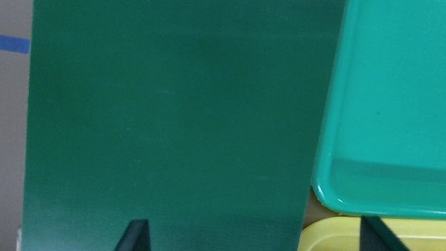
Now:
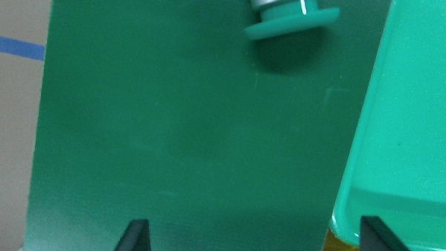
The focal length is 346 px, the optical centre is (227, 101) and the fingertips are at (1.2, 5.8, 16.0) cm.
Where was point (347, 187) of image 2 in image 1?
[329, 156]
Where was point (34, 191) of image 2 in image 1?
[29, 183]
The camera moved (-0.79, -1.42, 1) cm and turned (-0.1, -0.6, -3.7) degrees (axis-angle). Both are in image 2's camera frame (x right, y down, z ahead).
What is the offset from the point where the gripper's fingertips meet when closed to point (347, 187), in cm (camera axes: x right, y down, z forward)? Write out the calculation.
Same point in image 1: (329, 156)
Lens distortion: small
With the camera's turn undone = (329, 156) rotated by (0.1, 0.6, 3.7) degrees = (329, 162)
Disparity in y = 162 − 187 = -25 px
Pixels from centre = 162 − 101 = 61 px
Depth = (focal length × move down − pixels from centre × move ahead) ÷ disparity = (346 × (-1.42) − 61 × 1) ÷ (-25) = (-491.32 − 61) ÷ (-25) = -552.32 ÷ (-25) = 22.1 cm
Right of the camera = (x − centre x) × depth ÷ focal length = (347 − 227) × 22.1 ÷ 346 = 7.7 cm
Down from the camera = (y − centre y) × depth ÷ focal length = (187 − 101) × 22.1 ÷ 346 = 5.5 cm
From the fingertips = (right, down, depth) − fingertips = (7.7, 5.5, 22.1) − (1.2, 5.8, 16.0) = (6.5, -0.3, 6.1) cm
Between the fingers? no
